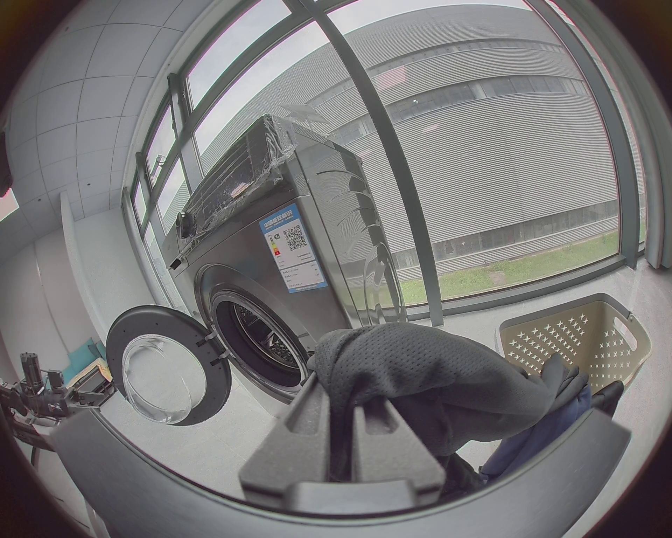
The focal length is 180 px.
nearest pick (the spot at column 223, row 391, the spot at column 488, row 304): spot at column 223, row 391
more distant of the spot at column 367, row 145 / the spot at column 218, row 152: spot at column 218, row 152
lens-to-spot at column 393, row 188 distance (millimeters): 806
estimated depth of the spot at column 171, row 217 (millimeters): 1587
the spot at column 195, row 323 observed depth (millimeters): 459
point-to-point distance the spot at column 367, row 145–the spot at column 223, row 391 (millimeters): 1180
